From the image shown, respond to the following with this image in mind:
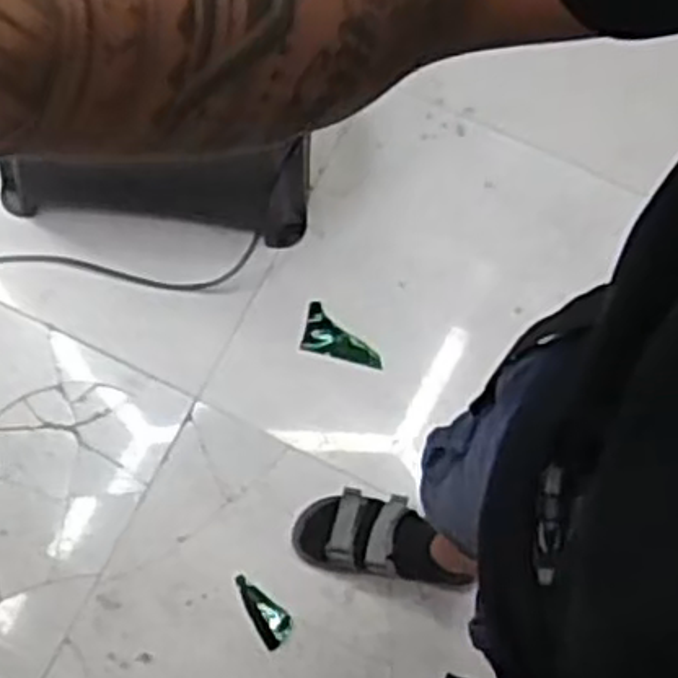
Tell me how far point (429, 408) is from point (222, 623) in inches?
17.23

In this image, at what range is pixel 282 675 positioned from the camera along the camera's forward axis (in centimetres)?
131.8

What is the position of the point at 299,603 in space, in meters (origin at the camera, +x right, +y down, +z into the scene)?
(-0.053, 0.355, 1.346)

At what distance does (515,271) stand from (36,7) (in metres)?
1.405

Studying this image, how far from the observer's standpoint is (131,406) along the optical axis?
1.432m

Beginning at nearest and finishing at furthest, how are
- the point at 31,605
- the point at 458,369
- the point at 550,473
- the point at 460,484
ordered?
the point at 550,473 < the point at 460,484 < the point at 31,605 < the point at 458,369

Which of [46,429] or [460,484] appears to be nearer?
[460,484]

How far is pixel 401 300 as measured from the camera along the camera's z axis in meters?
1.516

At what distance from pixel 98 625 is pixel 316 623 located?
290 millimetres

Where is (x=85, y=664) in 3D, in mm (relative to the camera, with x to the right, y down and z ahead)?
(-332, 427, 1295)

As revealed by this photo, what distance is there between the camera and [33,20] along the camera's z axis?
0.170 meters

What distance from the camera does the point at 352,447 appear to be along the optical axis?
148.9 cm

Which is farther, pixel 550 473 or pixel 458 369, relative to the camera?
pixel 458 369

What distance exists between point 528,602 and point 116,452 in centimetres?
99.3

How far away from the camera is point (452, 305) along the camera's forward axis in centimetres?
153.1

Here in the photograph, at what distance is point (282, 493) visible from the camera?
1.378 m

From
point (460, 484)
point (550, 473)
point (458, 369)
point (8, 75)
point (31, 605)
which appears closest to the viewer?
point (8, 75)

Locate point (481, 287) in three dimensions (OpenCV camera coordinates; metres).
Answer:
(0.208, -0.073, 1.534)

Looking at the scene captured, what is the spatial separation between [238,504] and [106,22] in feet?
3.995

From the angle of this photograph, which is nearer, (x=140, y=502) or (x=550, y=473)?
(x=550, y=473)

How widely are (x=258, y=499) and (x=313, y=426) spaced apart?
16.1 cm

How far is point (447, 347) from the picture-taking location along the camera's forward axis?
1.536 m

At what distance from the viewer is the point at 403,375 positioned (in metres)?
1.524
